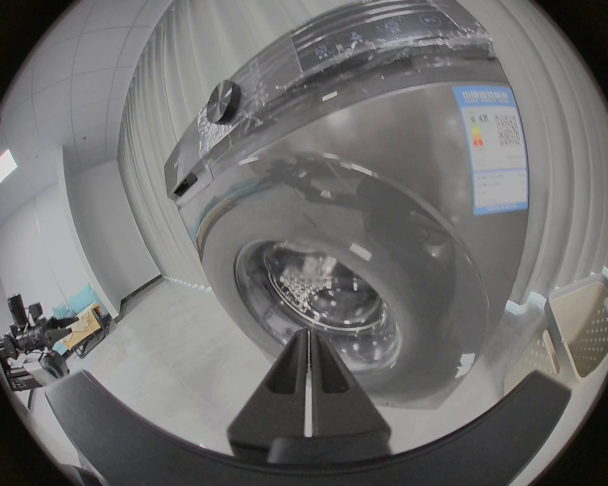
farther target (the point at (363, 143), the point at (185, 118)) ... The point at (185, 118).
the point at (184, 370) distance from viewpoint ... 67 centimeters.
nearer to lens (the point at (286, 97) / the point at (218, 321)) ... The point at (286, 97).
